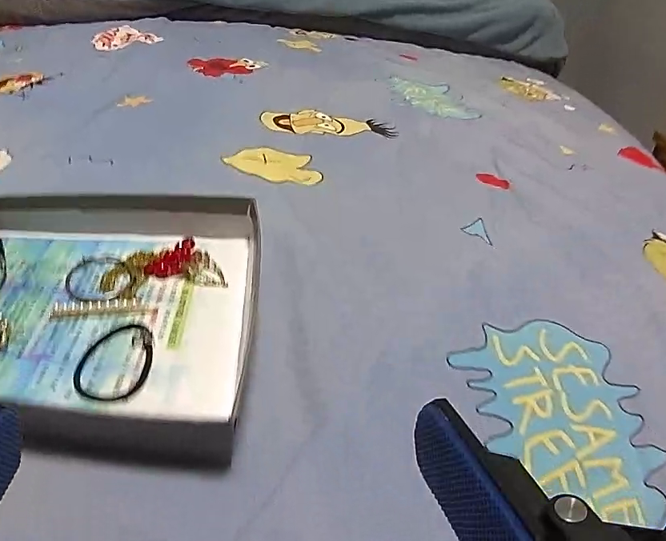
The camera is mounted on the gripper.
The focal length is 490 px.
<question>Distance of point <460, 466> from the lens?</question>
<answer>3.6 in</answer>
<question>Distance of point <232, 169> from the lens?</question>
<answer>17.7 in</answer>
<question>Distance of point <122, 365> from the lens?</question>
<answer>9.7 in</answer>
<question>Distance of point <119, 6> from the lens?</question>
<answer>39.1 in</answer>
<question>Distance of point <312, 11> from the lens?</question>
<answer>41.4 in</answer>
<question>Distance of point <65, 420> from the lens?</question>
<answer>7.2 in</answer>
